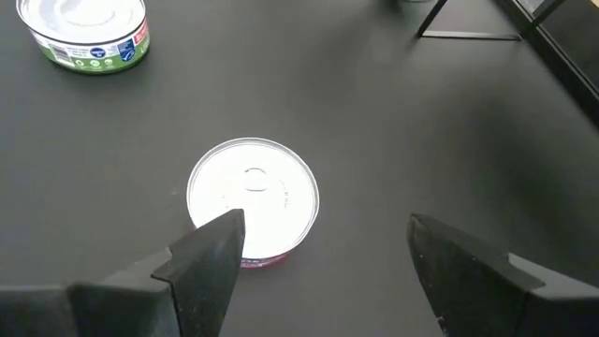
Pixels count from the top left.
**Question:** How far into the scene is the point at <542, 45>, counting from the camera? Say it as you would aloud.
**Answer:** Forty-six centimetres.

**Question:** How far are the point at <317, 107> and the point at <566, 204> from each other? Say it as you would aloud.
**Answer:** Twenty-eight centimetres.

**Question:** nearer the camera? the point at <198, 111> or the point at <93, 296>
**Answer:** The point at <93, 296>.

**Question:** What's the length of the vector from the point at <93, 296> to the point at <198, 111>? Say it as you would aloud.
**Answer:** Twenty-four centimetres.

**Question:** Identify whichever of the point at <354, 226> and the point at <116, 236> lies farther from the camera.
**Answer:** The point at <354, 226>.

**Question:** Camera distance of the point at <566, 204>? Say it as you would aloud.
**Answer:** Thirty-two centimetres.

